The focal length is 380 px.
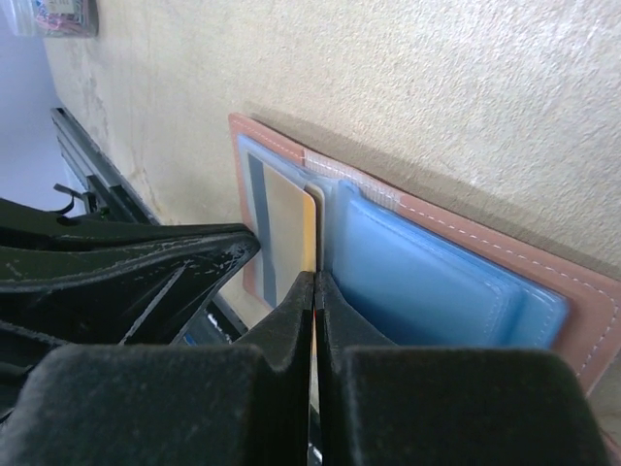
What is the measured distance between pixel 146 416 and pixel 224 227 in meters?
0.16

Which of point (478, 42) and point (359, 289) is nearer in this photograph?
point (478, 42)

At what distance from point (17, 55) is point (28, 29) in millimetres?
306

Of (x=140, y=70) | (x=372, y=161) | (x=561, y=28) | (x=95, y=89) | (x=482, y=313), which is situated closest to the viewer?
(x=561, y=28)

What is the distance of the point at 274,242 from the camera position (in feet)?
0.58

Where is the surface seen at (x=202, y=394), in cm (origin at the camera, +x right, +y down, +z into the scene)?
(-1.0, 1.3, 3.2)

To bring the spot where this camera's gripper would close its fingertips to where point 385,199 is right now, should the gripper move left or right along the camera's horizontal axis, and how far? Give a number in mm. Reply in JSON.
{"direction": "right", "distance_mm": 23}

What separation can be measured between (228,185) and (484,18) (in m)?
0.15

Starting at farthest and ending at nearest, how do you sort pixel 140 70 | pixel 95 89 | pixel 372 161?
pixel 95 89
pixel 140 70
pixel 372 161

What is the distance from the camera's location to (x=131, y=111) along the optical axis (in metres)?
0.30

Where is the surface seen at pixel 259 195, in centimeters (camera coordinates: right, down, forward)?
(-2.6, -1.9, 17.3)

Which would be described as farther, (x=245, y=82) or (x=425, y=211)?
(x=245, y=82)

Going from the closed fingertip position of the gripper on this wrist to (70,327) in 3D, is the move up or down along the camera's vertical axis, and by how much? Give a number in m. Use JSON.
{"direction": "down", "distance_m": 0.020}

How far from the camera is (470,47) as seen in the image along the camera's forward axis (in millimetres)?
92

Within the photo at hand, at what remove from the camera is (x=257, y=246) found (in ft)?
0.62

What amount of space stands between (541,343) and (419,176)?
0.06 meters

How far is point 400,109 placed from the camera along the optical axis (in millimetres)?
113

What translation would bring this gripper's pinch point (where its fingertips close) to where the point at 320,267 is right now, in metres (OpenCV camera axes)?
(0.003, -0.004, 0.002)

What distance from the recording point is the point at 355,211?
5.00 inches

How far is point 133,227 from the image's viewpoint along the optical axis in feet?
0.56

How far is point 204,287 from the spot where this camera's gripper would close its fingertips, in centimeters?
6.5

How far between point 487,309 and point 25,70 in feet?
2.19

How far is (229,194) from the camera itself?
0.21 m

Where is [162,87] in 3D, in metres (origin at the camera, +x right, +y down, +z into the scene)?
(-0.099, -0.096, 0.242)

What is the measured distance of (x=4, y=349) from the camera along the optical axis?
0.427 ft
